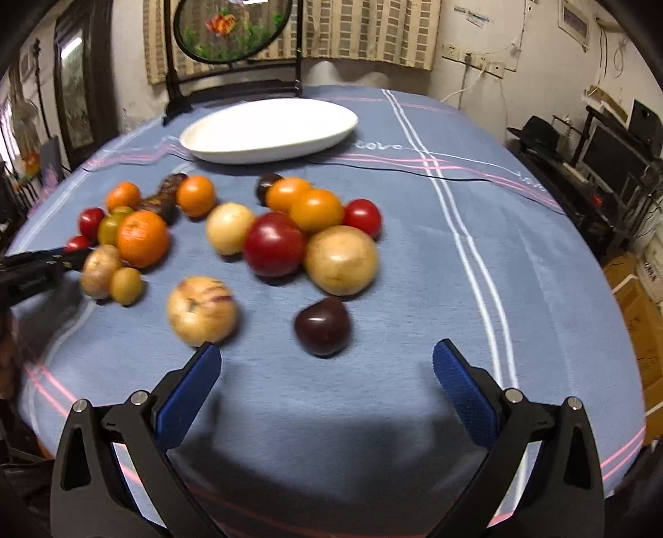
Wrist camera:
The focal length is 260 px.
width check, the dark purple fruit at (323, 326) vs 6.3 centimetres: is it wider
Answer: no
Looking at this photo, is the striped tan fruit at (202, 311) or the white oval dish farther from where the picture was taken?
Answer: the white oval dish
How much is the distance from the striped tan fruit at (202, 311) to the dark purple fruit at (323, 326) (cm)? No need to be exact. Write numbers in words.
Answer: six centimetres
